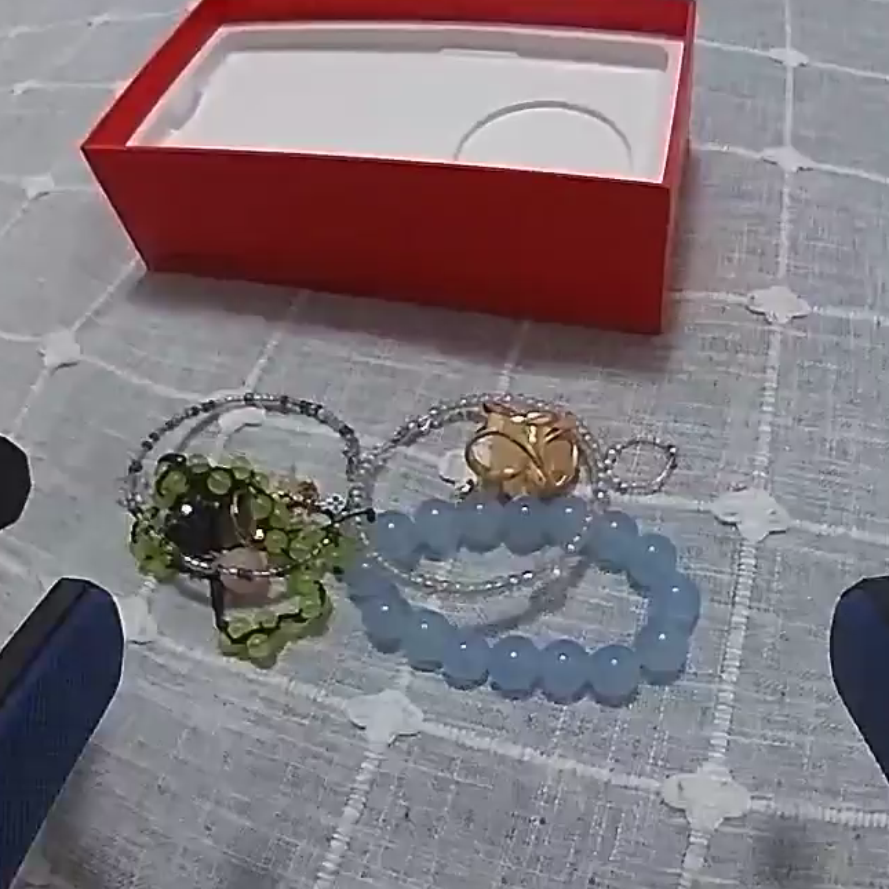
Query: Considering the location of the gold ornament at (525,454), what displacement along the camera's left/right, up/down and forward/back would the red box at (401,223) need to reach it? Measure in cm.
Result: right: 3.3, down: 6.1, back: 1.7
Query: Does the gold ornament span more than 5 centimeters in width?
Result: no
